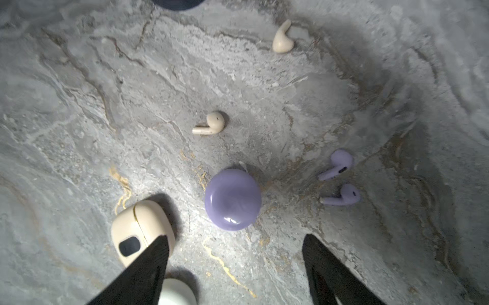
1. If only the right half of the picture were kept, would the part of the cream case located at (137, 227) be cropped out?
yes
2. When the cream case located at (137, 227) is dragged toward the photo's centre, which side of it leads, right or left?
right
